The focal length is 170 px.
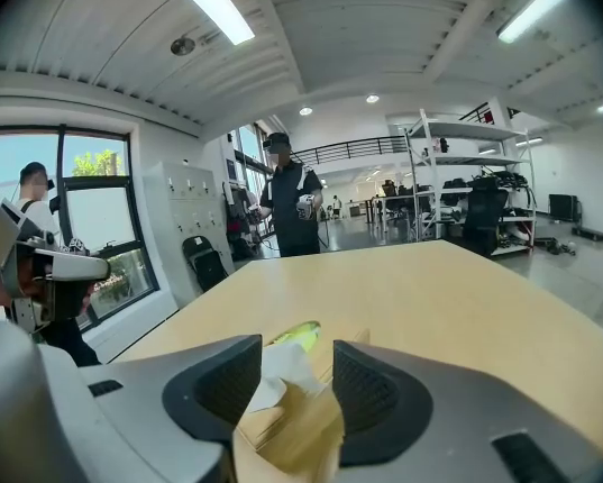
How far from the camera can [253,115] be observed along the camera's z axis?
86.88 inches

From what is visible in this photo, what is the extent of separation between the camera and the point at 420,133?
5.863 feet

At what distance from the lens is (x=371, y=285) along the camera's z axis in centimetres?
43.6

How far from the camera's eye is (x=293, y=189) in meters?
1.177

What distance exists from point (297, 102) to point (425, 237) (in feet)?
8.712

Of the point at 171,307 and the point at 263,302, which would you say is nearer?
the point at 263,302

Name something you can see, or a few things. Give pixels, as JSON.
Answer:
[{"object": "white tissue", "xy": [280, 367]}]

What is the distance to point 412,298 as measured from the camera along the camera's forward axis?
0.336 m

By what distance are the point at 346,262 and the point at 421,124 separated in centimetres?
215.3

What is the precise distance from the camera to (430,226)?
6.348 ft

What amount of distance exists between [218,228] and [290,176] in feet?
5.049

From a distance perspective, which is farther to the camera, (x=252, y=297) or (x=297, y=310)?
(x=252, y=297)

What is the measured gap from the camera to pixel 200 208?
6.362 ft

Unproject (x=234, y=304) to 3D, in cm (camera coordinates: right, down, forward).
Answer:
(-19.9, 18.4, 45.6)

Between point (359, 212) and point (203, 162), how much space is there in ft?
14.671

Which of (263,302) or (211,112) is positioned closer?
(263,302)

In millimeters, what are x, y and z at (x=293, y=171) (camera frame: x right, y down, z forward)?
(-56, -508, 1185)

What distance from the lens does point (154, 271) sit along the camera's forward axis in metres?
1.753
